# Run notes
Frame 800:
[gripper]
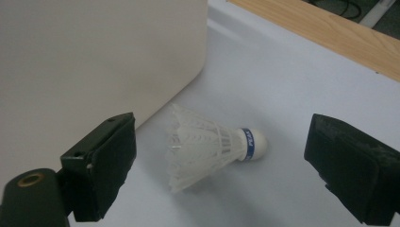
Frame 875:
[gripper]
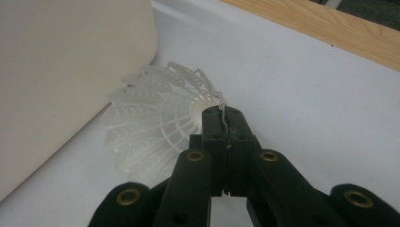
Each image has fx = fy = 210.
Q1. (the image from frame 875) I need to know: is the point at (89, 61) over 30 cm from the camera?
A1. No.

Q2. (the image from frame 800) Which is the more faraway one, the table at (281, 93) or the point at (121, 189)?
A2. The table at (281, 93).

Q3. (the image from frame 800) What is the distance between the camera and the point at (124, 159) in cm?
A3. Roughly 8.0 cm.

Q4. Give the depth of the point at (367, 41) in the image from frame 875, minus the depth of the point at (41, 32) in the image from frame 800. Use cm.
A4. 16.8 cm.

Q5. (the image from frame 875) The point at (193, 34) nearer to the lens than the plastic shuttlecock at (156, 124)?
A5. No.

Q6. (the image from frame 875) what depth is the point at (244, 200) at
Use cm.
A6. Roughly 14.7 cm.

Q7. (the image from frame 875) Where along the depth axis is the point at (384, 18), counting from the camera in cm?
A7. Roughly 116.9 cm.

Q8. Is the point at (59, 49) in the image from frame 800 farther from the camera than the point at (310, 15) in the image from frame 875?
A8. No.

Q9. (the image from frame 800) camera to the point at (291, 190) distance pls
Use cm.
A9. Roughly 16.3 cm.

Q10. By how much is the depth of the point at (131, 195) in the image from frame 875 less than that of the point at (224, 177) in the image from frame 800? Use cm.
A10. 10.9 cm.

